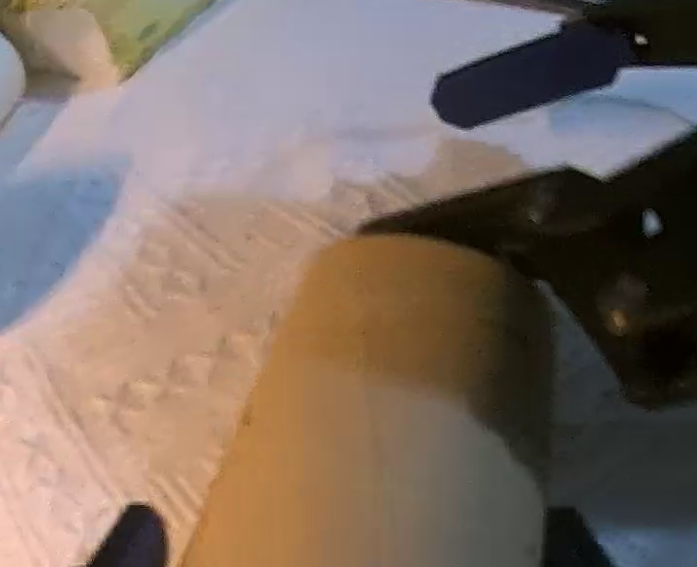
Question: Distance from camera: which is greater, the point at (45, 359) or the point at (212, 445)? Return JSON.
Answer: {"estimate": "point at (45, 359)"}

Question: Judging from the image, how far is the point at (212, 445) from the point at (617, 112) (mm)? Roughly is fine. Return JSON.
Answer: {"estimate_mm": 203}

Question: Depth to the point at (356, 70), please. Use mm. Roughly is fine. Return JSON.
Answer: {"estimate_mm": 251}

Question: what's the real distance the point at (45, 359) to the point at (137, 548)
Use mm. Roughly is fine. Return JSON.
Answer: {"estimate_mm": 113}

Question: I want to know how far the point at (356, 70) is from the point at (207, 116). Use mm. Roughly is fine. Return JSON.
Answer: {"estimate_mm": 67}

